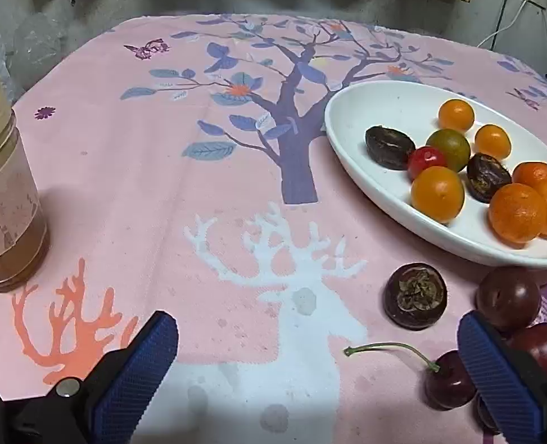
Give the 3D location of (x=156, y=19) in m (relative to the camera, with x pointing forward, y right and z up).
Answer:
(0.534, -0.226, 0.367)

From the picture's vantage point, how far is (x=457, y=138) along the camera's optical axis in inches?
9.42

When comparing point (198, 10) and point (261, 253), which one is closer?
point (261, 253)

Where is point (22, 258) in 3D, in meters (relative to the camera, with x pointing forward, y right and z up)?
(0.170, -0.155, -0.022)

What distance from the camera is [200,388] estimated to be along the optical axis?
0.146 metres

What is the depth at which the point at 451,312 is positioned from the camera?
18.0 cm

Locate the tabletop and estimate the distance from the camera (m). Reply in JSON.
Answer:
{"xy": [209, 198], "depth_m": 0.233}

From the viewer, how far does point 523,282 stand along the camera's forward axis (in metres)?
0.155

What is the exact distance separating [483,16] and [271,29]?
2.991ft

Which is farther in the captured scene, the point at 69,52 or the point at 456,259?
the point at 69,52

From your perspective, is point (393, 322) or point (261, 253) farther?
point (261, 253)

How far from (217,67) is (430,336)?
364 millimetres

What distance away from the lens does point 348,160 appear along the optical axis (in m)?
0.211

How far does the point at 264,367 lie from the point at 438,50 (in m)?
0.643

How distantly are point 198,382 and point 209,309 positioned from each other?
4.1 centimetres

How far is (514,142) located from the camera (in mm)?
304

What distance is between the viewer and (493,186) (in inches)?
8.96

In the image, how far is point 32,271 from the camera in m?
0.182
